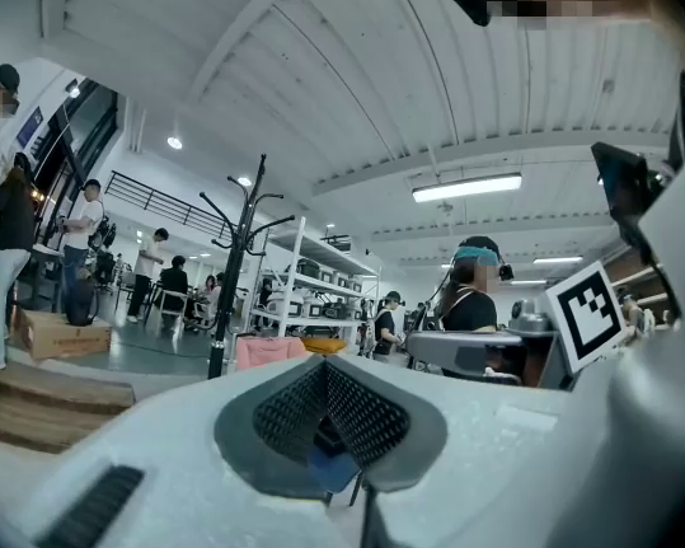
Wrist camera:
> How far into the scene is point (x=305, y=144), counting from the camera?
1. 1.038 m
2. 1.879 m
2
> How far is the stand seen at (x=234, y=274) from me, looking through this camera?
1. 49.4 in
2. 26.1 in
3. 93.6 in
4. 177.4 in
2
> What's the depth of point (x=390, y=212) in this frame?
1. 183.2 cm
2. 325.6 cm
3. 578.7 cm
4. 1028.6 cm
2
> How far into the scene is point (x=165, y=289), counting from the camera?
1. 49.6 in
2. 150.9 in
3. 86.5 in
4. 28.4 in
3
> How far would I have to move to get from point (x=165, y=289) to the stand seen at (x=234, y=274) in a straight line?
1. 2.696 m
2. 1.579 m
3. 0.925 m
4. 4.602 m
1
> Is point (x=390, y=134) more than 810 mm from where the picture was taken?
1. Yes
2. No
1
